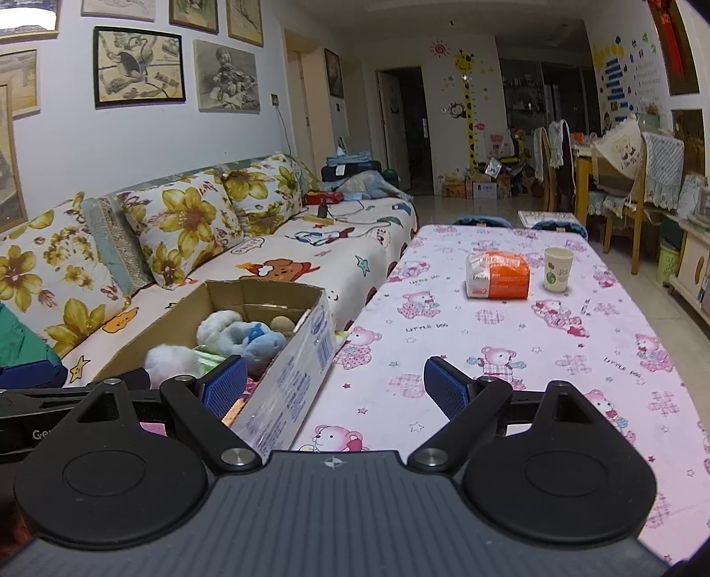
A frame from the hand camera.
(1) Camera-to-point at 161,220 range?
[A] 85.7 cm
[B] 28.5 cm
[C] 49.4 cm
Solution: A
(2) Camera-to-point at 128,128 range?
[A] 166.6 cm
[B] 98.5 cm
Solution: B
(3) Camera-to-point at 299,442 range?
[A] 37.1 cm
[B] 23.8 cm
Solution: B
(4) Camera-to-point at 341,69 range?
[A] 310.3 cm
[B] 61.6 cm
[C] 105.6 cm
[D] 181.0 cm
Solution: A
(5) Camera-to-point at 146,303 range?
[A] 71.6 cm
[B] 104.2 cm
Solution: A
(6) Camera-to-point at 552,340 range?
[A] 80.9 cm
[B] 19.4 cm
[C] 50.3 cm
[D] 31.2 cm
Solution: D
(7) Taking 280 cm as the threshold, is the point at 277,15 beyond it from the camera?
[A] Yes
[B] No
Solution: B
